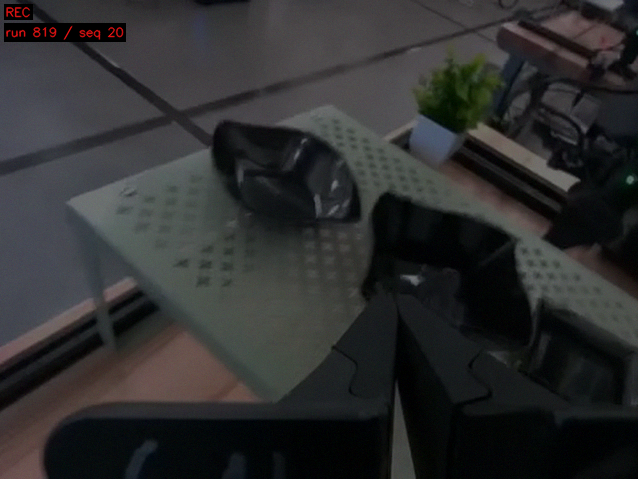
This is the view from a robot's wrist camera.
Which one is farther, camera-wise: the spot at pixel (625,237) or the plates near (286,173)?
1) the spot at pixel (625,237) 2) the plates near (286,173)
1) the spot at pixel (625,237)
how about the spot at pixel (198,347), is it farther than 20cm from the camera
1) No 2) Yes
2) Yes
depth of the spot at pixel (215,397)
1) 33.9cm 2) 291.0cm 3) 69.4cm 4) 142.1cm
1) 33.9cm
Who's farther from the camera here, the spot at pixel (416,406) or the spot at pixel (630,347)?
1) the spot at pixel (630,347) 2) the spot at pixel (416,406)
1) the spot at pixel (630,347)
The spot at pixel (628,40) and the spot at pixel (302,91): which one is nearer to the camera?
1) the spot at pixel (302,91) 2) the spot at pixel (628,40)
2) the spot at pixel (628,40)
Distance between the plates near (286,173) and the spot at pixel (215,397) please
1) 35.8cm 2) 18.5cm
2) 18.5cm
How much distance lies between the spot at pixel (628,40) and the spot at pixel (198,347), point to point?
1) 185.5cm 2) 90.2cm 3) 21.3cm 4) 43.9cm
1) 185.5cm
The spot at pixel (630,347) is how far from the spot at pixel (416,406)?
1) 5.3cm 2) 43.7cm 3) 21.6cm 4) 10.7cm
3) 21.6cm
